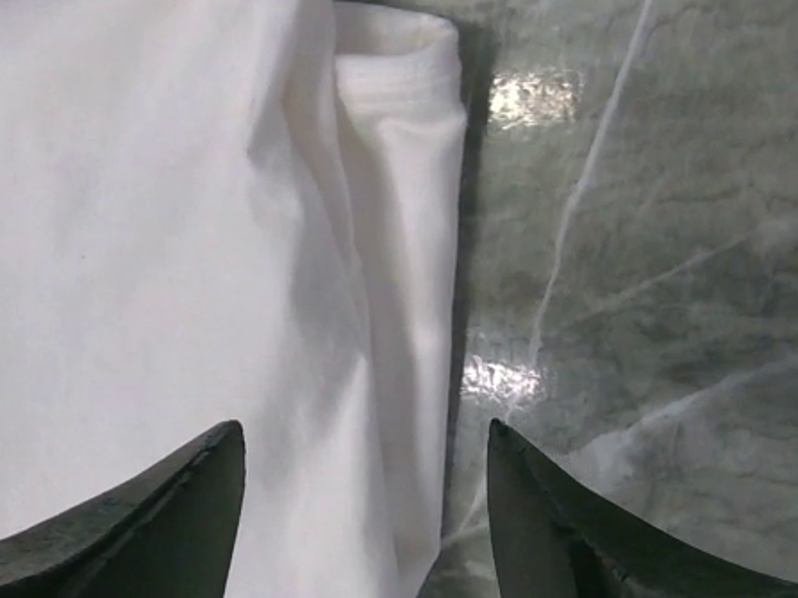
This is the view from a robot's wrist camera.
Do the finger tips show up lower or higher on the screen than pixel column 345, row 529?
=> higher
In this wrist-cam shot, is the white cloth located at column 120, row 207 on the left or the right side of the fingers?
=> left
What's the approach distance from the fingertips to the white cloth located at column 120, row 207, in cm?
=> around 7.6 centimeters
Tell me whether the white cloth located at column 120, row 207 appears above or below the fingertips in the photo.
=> above
